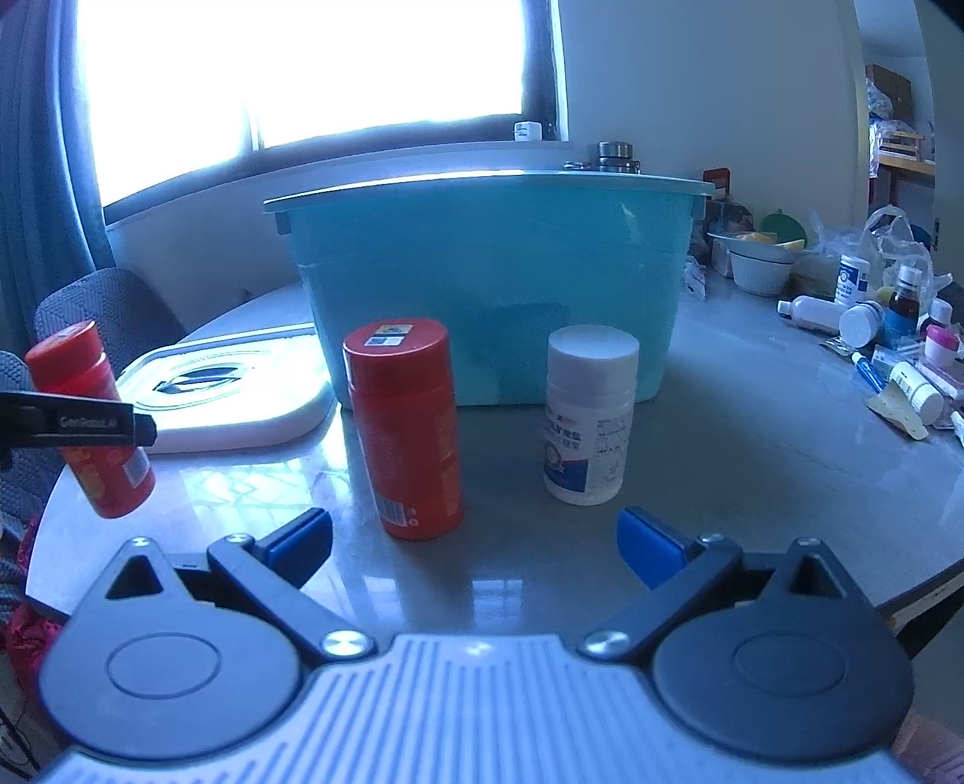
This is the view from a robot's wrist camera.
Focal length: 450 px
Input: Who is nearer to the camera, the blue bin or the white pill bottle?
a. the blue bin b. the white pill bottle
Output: b
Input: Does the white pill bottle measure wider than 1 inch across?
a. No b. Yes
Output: b
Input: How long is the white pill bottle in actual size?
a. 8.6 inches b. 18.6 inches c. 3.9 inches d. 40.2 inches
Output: c
